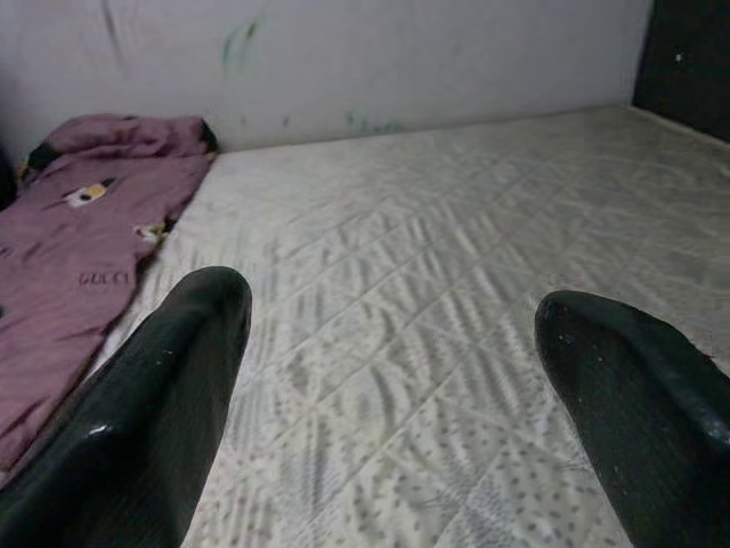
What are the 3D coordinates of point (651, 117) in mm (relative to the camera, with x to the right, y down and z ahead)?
(767, -421, 1236)

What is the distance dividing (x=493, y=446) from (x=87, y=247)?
0.785m

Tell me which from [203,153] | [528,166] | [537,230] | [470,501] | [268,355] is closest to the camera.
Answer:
[470,501]

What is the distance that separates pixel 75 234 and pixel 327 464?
0.734m

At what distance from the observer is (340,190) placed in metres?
1.015

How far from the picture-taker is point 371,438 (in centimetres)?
48.6

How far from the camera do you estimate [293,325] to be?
65.1 centimetres

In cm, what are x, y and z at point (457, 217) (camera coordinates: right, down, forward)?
(17.1, -10.5, 86.8)

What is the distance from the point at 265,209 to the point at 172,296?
35.83 inches

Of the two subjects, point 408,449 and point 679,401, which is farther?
point 408,449

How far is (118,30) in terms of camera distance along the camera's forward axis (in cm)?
113.8

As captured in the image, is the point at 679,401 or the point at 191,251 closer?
the point at 679,401

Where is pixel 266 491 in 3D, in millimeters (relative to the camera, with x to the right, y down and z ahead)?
(-97, 211, 449)

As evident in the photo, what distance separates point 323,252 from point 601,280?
44.2cm

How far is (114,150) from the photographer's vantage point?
3.914ft

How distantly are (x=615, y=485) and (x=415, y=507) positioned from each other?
38.9 cm

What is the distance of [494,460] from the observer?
45.1 centimetres

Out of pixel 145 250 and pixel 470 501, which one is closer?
pixel 470 501

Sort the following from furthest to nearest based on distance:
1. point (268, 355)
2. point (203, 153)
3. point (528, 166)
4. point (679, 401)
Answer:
point (203, 153), point (528, 166), point (268, 355), point (679, 401)

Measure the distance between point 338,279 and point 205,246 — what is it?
29.5 cm

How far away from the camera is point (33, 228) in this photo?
933 mm

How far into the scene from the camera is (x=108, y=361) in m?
0.069

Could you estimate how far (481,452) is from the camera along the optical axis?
1.508ft
